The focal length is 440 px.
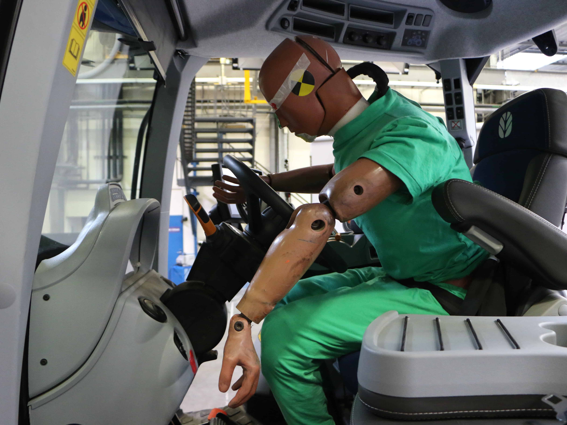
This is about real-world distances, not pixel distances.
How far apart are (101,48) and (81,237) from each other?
1418mm

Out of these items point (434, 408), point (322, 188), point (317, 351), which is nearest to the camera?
point (434, 408)

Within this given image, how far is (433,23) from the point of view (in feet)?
5.48

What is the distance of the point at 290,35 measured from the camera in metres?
1.65

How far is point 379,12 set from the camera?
64.1 inches

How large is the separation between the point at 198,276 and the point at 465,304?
26.4 inches

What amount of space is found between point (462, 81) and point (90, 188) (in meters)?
1.97

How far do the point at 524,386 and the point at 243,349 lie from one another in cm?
49

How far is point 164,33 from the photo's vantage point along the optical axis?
1.69m

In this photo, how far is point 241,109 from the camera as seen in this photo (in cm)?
976

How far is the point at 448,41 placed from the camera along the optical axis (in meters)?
1.78

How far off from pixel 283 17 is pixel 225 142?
7.11 meters

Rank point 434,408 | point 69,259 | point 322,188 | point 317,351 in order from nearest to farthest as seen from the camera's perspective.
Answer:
point 434,408 < point 69,259 < point 317,351 < point 322,188

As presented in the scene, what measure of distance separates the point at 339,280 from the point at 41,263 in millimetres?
807

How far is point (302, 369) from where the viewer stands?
1028mm

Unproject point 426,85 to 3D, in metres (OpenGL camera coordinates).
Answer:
(2.88, 2.55, -8.67)

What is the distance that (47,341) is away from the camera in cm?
82

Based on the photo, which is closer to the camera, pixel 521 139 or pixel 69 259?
pixel 69 259

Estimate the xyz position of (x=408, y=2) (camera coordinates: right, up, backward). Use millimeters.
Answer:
(445, 746, -1537)

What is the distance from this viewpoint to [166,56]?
1.83 metres

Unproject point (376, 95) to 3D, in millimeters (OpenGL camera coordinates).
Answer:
(266, 334, -1231)

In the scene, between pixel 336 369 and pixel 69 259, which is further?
pixel 336 369
